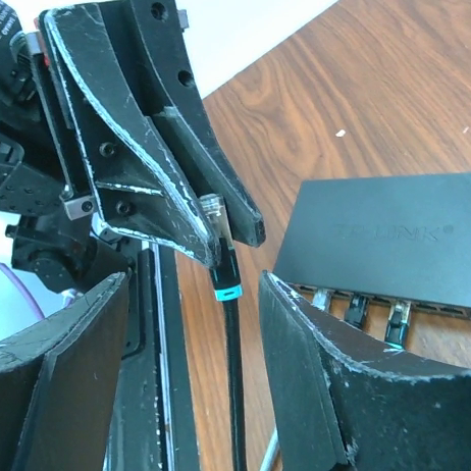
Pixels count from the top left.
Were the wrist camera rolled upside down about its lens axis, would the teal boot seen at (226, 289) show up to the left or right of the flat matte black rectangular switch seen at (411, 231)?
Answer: Right
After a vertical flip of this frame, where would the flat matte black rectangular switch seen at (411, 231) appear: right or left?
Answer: Right
